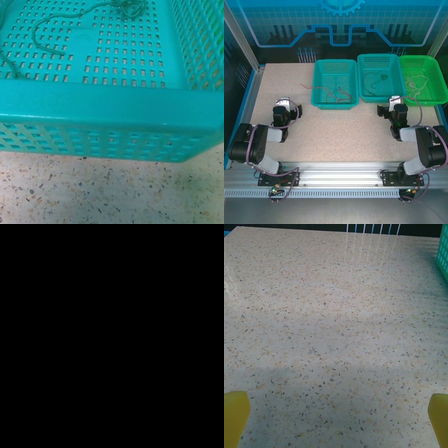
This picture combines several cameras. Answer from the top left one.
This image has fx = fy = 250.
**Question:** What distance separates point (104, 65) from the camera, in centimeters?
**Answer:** About 24.1 cm from the camera.

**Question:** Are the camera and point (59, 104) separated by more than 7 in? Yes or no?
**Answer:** No.

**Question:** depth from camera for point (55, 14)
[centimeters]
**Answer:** Approximately 28.5 cm.

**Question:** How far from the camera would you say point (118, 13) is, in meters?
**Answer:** It's 0.303 m away.

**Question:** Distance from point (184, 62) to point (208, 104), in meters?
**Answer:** approx 0.161 m

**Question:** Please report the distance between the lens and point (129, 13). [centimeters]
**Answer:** 30.1 cm or so.

